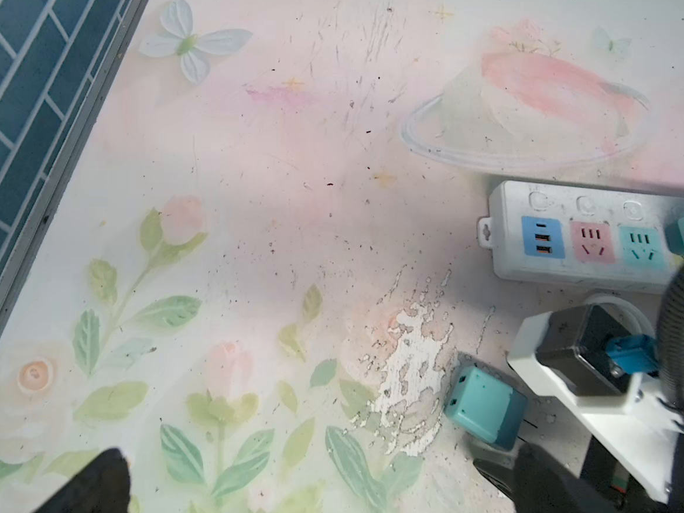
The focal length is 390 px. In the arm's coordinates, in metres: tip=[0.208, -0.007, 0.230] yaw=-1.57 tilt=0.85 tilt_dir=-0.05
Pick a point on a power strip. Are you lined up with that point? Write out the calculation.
Power strip: pixel (580, 236)
Spot straight below the gripper: (301, 413)
Offset right in the image ≈ 0.236 m
Offset up in the image ≈ 0.131 m
Image right, in the arm's axes = (cos(yaw), sin(yaw)) = (cos(-1.57), sin(-1.57)) = (0.001, -1.000)
Image up, in the arm's axes = (-sin(yaw), cos(yaw)) = (1.000, 0.001)
Move = offset right × image right + offset up × image up = 0.236 × (0.001, -1.000) + 0.131 × (1.000, 0.001) = (0.131, -0.236) m
Goal = tip + move = (0.208, -0.007) + (0.131, -0.236) = (0.339, -0.243) m
Distance to move = √(0.131² + (-0.236)²) = 0.270 m
Lined up (within 0.02 m)? 0.270 ≥ 0.02, so no
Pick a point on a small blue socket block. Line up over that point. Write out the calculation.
Small blue socket block: pixel (486, 406)
Spot straight below the gripper: (301, 413)
Offset right in the image ≈ 0.136 m
Offset up in the image ≈ 0.005 m
Image right, in the arm's axes = (cos(yaw), sin(yaw)) = (cos(-1.57), sin(-1.57)) = (0.001, -1.000)
Image up, in the arm's axes = (-sin(yaw), cos(yaw)) = (1.000, 0.001)
Move = offset right × image right + offset up × image up = 0.136 × (0.001, -1.000) + 0.005 × (1.000, 0.001) = (0.005, -0.136) m
Goal = tip + move = (0.208, -0.007) + (0.005, -0.136) = (0.213, -0.143) m
Distance to move = √(0.005² + (-0.136)²) = 0.136 m
Lined up already (within 0.02 m)? 0.136 ≥ 0.02, so no
